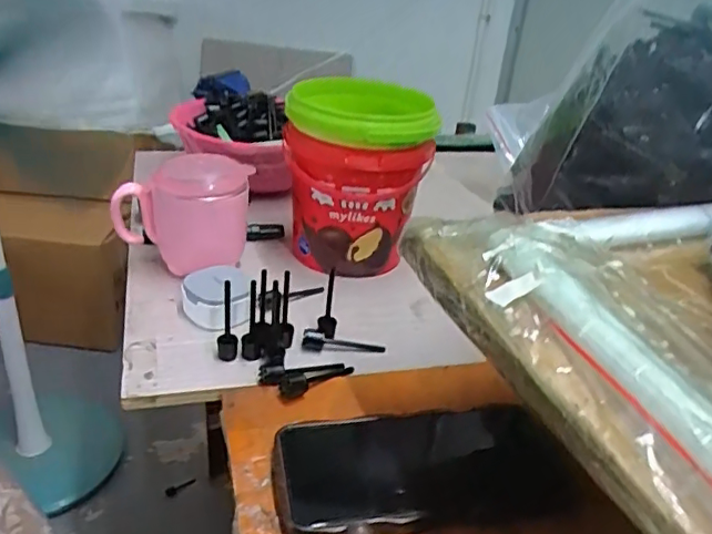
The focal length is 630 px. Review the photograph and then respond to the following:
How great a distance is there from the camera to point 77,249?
142.7 centimetres

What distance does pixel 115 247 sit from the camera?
142.6 centimetres

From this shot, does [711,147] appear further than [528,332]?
Yes

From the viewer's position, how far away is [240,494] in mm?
350

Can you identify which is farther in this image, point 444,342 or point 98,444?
point 98,444

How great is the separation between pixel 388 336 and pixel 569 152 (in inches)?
7.85

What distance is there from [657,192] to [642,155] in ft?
0.09

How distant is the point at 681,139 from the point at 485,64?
1440 millimetres

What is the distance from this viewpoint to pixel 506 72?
1.79 m

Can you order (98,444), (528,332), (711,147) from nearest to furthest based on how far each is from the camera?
(528,332), (711,147), (98,444)

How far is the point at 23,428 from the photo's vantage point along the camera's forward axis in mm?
1199

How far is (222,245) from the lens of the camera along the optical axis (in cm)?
58.1

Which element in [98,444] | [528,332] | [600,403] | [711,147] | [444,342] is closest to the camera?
[600,403]

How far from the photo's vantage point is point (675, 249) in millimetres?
359

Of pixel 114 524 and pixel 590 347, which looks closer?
pixel 590 347

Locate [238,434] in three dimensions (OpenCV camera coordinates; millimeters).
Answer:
(-73, 105, 389)

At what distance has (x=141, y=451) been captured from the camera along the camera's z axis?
4.446 ft

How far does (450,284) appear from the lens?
0.32 metres

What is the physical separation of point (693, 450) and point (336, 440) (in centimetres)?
22.1

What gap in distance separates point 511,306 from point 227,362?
237 mm

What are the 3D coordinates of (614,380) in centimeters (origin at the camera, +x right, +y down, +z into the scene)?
(9.7, 4.3, 23.5)

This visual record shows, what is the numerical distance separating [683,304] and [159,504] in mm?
1114

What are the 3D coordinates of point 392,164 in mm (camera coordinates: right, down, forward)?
(30, -85, 519)
